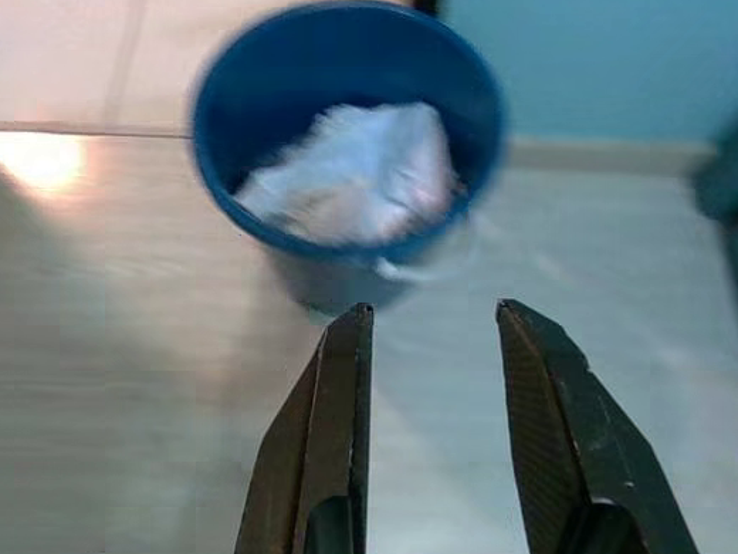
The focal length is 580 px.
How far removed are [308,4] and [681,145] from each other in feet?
1.725

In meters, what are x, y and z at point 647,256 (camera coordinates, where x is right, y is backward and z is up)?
(0.389, -0.799, 0.029)

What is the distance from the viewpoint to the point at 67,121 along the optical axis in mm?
799

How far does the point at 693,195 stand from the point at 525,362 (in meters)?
0.822

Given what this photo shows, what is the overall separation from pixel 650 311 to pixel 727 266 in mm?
113

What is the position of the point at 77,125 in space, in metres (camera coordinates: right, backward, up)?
(-0.404, -0.798, 0.210)

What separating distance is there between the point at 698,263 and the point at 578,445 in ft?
2.804

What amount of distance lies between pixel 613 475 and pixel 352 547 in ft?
0.107

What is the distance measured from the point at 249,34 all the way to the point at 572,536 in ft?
1.814

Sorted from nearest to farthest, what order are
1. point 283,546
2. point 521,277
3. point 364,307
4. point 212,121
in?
point 283,546, point 364,307, point 212,121, point 521,277

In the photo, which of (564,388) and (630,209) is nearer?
(564,388)

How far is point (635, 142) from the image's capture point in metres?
0.749

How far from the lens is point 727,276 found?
76.2 centimetres

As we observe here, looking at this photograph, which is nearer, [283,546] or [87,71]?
[283,546]

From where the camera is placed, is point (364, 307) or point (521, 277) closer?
point (364, 307)

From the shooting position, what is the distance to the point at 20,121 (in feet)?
2.607

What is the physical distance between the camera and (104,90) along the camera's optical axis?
82.0 centimetres

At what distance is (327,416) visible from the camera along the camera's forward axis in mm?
76

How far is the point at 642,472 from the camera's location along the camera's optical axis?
6.9 centimetres

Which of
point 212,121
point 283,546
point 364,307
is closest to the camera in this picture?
point 283,546

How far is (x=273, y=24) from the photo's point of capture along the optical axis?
541mm

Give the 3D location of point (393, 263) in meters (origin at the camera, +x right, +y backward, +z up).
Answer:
(0.021, -0.478, 0.011)

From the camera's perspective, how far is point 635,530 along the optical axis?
6.3cm
